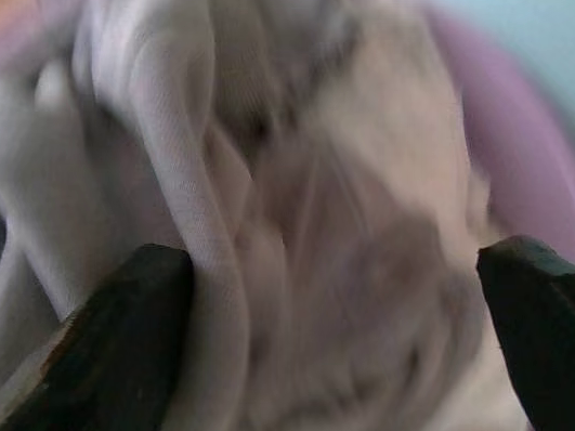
Is point column 43, row 315 at less than 0.2 metres from the camera?

Yes

Which is farther away in this picture, point column 86, row 55 or point column 205, row 314?

Point column 86, row 55

Could you estimate how far point column 165, row 260 is from the camera?

Approx. 0.083 metres

